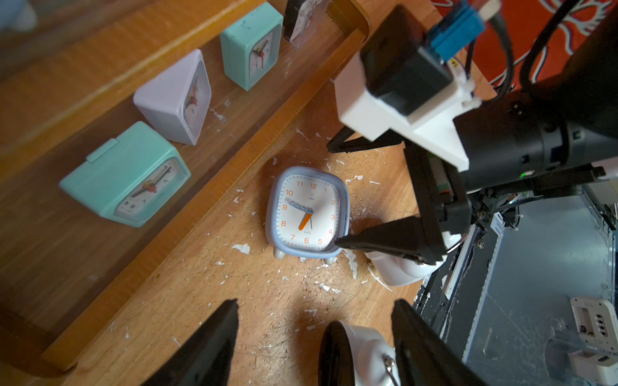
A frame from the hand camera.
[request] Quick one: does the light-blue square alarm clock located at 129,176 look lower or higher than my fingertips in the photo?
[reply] higher
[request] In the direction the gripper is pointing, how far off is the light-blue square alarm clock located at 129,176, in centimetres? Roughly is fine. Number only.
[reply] 7
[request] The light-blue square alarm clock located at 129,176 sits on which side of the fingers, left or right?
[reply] left
